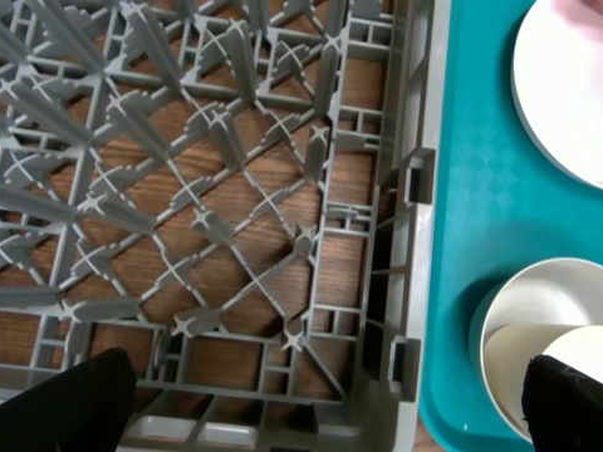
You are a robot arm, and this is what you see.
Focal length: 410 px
Operator: What is the fingertip distance to the dish rack seen at <57, 75>, in centimetres? No need to be exact. Number only.
Robot: 30
Operator: What is the fingertip distance to the teal tray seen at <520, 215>, in centimetres? No need to be exact. Number only.
Robot: 27
Operator: What is the fingertip distance to the white cup seen at <598, 349>, in centimetres? No need to be exact. Number only.
Robot: 18
